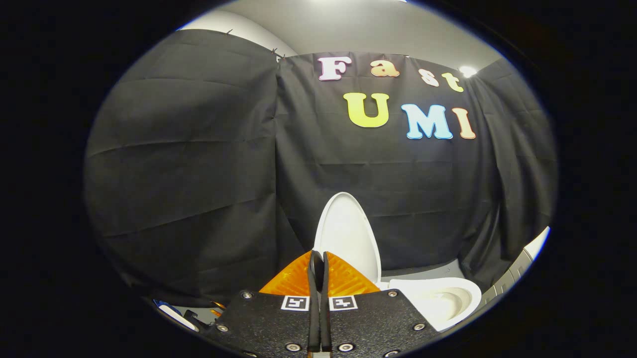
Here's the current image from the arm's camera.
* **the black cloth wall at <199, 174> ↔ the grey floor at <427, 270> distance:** 153.6 centimetres
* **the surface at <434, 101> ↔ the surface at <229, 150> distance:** 144.7 centimetres
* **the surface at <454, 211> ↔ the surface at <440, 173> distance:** 33.3 centimetres
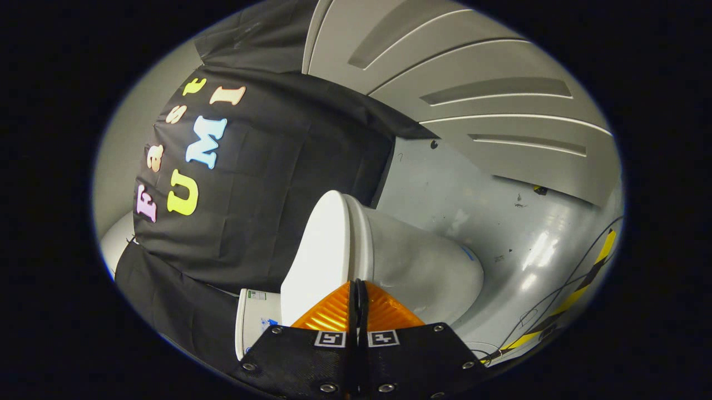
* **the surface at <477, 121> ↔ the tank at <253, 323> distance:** 66.8 centimetres
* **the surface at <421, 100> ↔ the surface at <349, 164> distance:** 84.3 centimetres
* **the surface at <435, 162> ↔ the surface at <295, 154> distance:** 73.4 centimetres
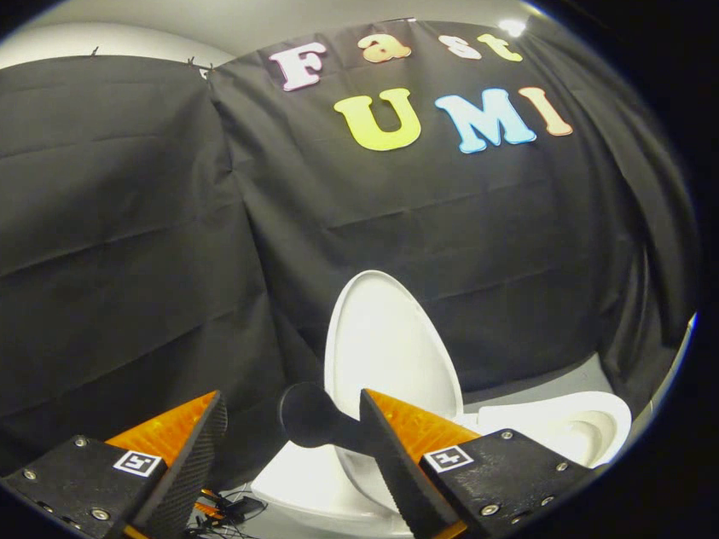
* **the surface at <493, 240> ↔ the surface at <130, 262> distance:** 117.6 centimetres
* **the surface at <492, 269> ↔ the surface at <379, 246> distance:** 43.9 centimetres
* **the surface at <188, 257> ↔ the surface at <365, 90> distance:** 103.1 centimetres
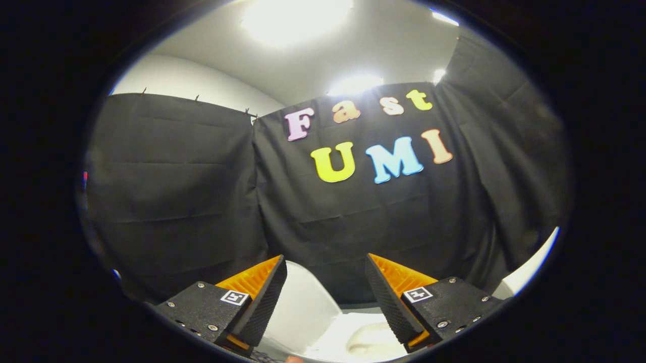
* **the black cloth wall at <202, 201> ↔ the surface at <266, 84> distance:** 303.3 centimetres
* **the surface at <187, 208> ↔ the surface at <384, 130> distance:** 148.5 centimetres
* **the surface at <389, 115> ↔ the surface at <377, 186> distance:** 70.6 centimetres
